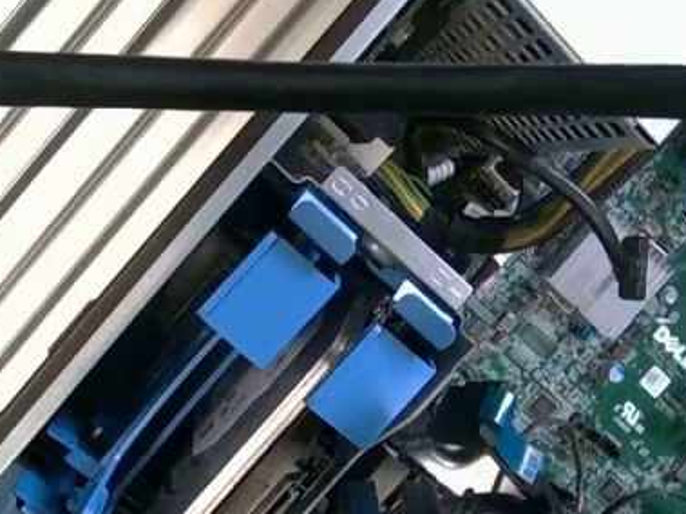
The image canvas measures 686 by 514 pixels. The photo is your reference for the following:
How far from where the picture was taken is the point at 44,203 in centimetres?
31.0

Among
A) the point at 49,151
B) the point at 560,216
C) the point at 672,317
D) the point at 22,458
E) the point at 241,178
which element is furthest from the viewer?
the point at 672,317

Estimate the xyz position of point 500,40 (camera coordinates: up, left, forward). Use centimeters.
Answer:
(5.3, -3.9, 18.1)

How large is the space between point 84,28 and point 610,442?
0.30 m

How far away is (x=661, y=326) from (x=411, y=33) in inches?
8.74

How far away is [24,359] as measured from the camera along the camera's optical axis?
1.043 feet

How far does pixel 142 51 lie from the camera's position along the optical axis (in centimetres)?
30.8

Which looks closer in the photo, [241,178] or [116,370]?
[241,178]

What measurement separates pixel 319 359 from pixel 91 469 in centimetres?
7.3

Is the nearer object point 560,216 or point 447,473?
point 560,216

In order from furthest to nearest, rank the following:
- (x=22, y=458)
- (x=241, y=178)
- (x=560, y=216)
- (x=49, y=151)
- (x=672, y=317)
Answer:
(x=672, y=317) > (x=49, y=151) > (x=560, y=216) > (x=22, y=458) > (x=241, y=178)

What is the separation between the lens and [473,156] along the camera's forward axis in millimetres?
313

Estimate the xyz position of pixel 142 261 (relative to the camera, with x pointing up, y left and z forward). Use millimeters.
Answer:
(-1, 41, 146)

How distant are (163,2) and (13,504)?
8.34 inches

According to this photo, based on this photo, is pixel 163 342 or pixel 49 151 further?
pixel 49 151

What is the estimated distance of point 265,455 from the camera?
17.6cm

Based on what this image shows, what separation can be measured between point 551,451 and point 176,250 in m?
0.25

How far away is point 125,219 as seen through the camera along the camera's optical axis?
317 millimetres

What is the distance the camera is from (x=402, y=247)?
0.17 metres

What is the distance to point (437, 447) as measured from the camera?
1.107ft

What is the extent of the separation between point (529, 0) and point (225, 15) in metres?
0.18

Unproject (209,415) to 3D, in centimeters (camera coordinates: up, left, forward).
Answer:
(-4.7, 4.0, 20.7)

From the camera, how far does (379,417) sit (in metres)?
0.17
